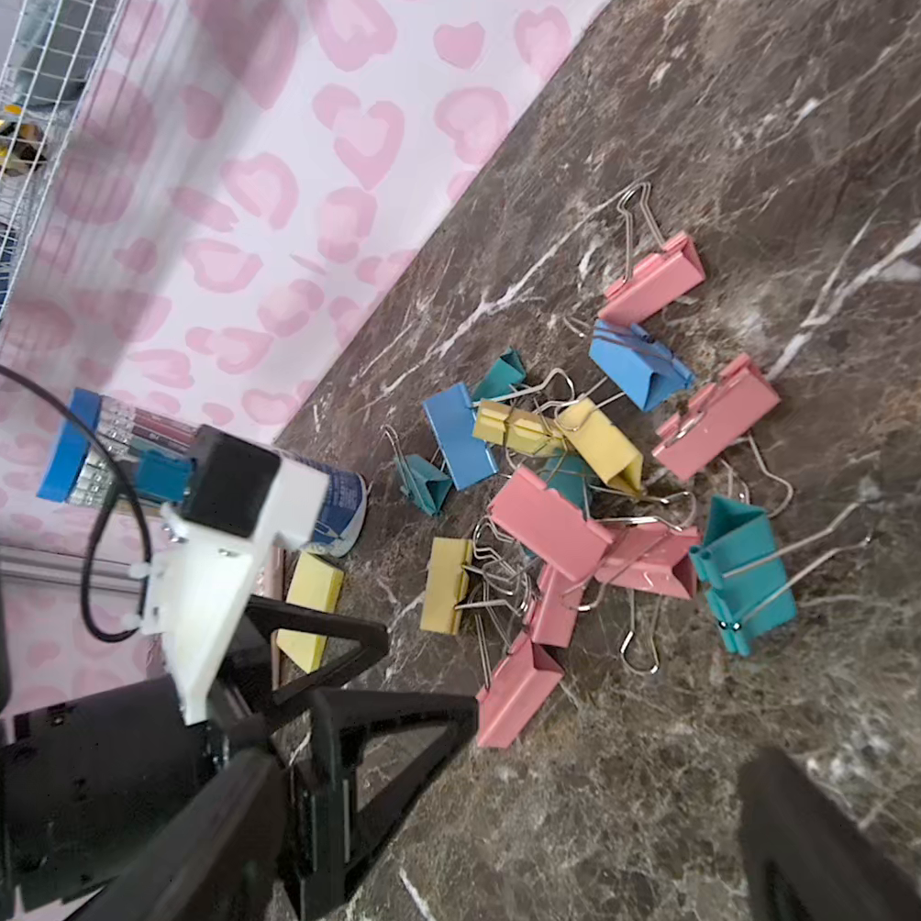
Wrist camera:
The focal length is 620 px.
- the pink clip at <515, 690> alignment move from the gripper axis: right: 6 millimeters, then down: 141 millimeters
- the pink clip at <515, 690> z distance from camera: 290 millimeters
